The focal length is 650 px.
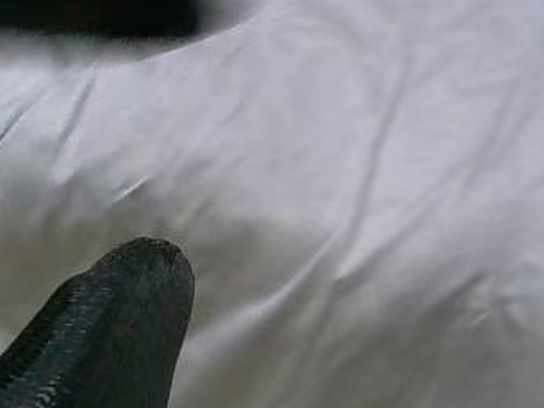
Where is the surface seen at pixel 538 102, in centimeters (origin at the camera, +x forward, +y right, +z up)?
(44.1, 18.9, 7.2)

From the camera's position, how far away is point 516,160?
1.337 ft

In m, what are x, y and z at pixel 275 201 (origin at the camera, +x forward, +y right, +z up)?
(0.391, 0.003, 0.001)

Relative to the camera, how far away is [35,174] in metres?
0.416

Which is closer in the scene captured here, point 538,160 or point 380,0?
point 538,160

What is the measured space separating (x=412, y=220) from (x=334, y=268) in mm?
55

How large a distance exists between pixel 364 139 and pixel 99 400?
0.357 metres

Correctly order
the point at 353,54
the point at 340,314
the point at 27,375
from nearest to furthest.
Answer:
the point at 27,375 < the point at 340,314 < the point at 353,54

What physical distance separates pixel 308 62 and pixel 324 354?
7.68 inches

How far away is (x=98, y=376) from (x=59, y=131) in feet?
1.247

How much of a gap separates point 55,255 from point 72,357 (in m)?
0.365

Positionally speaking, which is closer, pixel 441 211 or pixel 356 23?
pixel 441 211

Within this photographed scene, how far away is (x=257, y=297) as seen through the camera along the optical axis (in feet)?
1.304

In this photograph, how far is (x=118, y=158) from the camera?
0.410m

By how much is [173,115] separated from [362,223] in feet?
0.454

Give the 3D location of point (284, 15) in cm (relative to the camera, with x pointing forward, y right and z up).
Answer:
(48.2, 1.1, 13.9)

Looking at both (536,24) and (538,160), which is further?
(536,24)

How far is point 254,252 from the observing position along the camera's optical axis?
1.289 ft

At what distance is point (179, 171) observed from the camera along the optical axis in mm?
397

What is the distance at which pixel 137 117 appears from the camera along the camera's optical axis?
0.422 metres

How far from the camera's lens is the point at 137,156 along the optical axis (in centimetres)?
40.7

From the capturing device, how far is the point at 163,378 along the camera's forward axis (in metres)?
0.088

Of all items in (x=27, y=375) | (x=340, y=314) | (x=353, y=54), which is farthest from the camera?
(x=353, y=54)
